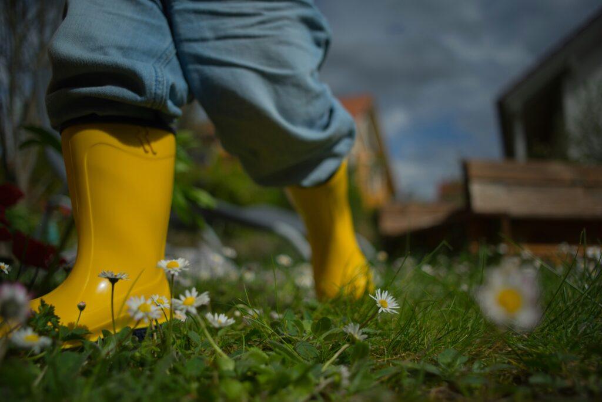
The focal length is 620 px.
need width of the out-of-focus daisy at (511,298)
Answer:
0.9 inches.
Give the depth of the out-of-focus daisy at (511,298) relative to the camera.
Answer:
7.6 inches.
